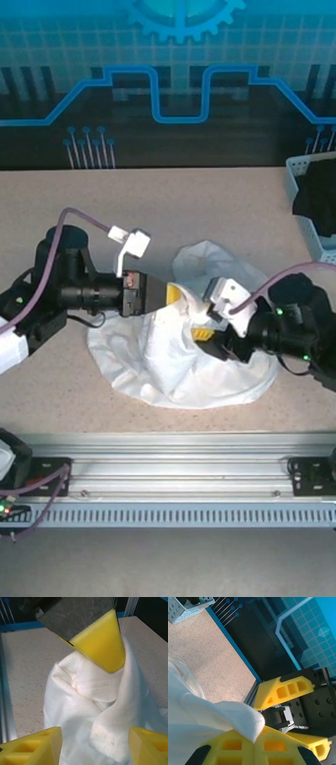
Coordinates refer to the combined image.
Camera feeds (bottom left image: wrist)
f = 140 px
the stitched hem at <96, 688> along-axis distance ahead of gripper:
32 millimeters
